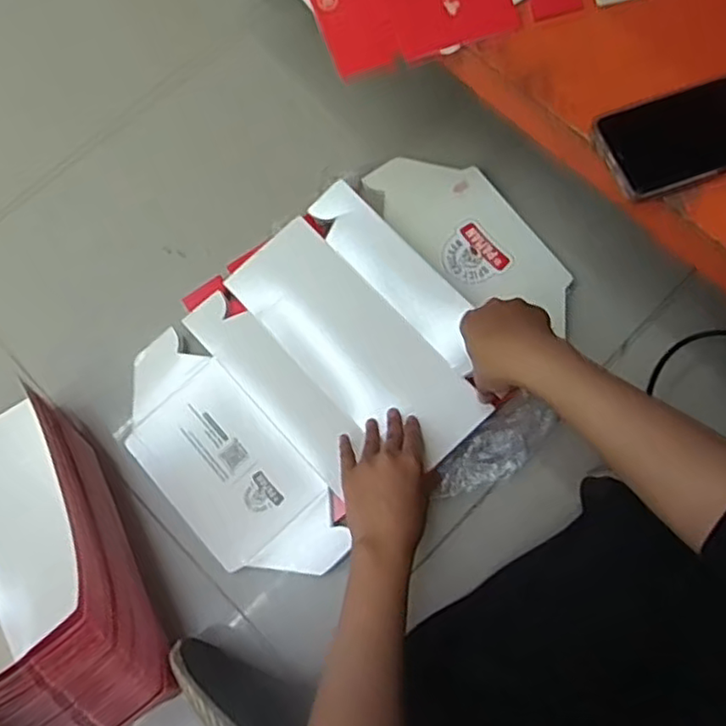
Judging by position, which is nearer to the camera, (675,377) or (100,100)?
(675,377)

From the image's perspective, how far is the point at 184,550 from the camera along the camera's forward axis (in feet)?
2.113

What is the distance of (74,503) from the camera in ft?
1.841

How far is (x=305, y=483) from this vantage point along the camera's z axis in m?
0.635

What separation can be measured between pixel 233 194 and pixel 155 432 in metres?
0.303

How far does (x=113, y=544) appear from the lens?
0.573m

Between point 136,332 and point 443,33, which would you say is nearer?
point 443,33

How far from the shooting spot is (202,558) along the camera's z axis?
63.6cm

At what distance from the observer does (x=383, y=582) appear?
1.650 ft

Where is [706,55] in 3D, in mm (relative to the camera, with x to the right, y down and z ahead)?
(299, -268, 576)

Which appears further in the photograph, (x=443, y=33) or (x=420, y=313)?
(x=420, y=313)

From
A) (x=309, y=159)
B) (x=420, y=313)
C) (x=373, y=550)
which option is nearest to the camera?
(x=373, y=550)

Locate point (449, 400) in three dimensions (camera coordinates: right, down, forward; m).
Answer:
(0.086, 0.037, 0.657)

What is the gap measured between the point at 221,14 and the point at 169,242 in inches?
12.51

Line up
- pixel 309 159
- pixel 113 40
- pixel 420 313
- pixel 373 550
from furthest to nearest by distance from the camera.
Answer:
1. pixel 113 40
2. pixel 309 159
3. pixel 420 313
4. pixel 373 550

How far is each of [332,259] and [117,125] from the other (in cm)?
37.3

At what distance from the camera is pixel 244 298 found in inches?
27.26

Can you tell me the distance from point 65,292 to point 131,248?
0.290ft

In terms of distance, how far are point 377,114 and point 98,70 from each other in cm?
37.7

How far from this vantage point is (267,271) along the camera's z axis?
69.8 centimetres

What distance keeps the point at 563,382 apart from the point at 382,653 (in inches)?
9.13

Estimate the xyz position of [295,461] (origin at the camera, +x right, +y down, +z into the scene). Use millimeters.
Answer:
(-65, 96, 642)

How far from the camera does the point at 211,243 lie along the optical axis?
2.452 ft
